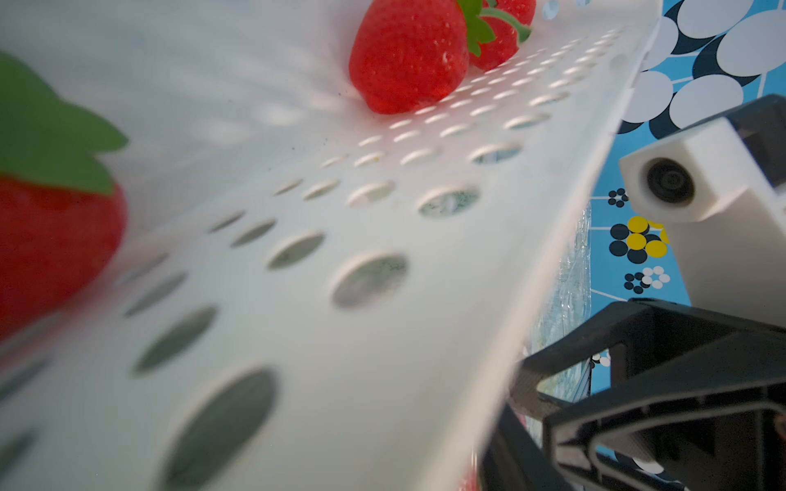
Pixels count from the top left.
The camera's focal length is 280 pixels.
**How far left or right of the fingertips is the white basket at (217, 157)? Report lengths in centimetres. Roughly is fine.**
Left: 5 centimetres

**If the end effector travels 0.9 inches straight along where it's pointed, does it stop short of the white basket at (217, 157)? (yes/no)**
No

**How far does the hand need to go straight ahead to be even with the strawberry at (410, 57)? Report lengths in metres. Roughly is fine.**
0.04 metres

